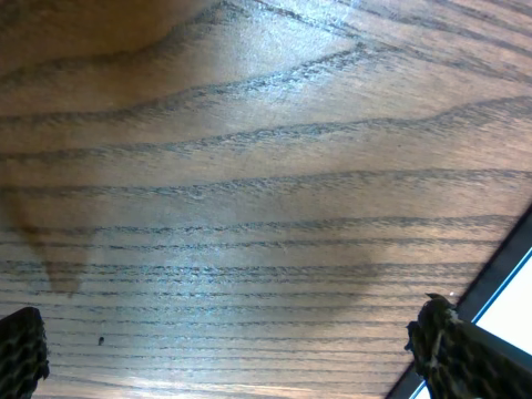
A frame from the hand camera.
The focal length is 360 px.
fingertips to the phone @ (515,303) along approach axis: 1.0 in
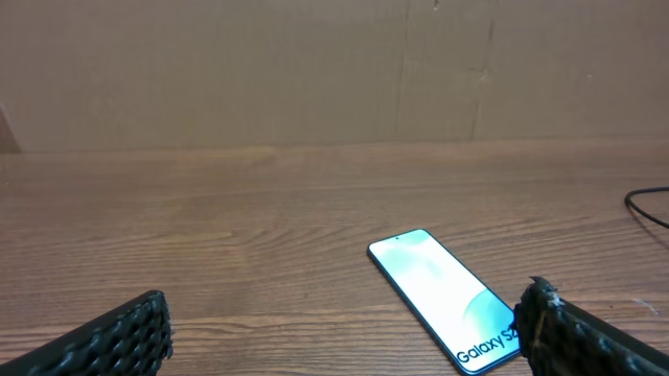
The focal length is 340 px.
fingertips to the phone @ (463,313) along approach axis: 5.5 in
